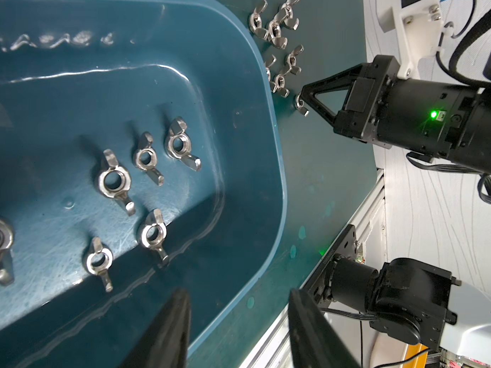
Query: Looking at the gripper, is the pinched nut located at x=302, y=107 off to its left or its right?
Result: right
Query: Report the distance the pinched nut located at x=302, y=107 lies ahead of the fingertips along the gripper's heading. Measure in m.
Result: around 0.238 m
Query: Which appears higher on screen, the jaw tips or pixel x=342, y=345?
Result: the jaw tips
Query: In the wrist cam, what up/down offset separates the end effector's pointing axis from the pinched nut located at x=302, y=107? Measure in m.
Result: up: 0.019 m
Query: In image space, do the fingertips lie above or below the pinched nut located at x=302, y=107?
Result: below
